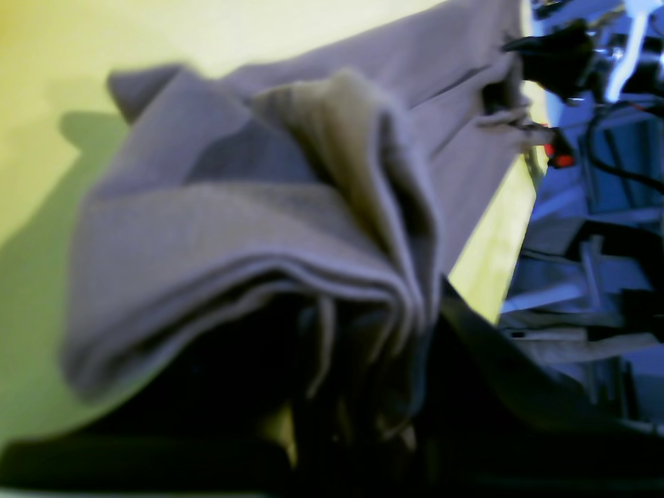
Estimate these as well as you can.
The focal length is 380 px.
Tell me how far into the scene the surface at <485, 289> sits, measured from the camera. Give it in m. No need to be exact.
Around 0.34 m.
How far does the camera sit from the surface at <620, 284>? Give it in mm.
Around 1056 mm.
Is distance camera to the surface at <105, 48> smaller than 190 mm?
Yep.
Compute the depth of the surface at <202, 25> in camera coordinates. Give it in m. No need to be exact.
Around 0.13 m.
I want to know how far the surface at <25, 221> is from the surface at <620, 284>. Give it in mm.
Around 1338 mm.
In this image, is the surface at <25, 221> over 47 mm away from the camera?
Yep.
